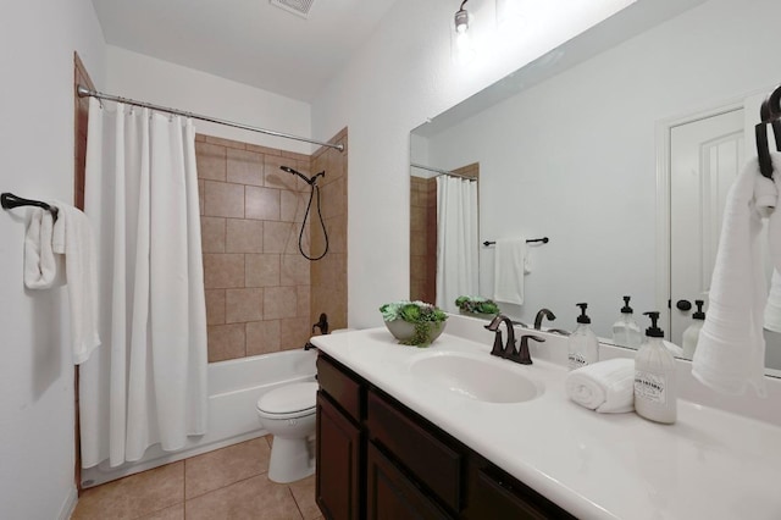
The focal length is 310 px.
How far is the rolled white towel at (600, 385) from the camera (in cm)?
69.2
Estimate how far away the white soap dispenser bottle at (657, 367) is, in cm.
65.4
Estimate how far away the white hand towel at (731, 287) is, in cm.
46.4
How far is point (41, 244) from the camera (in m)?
1.049
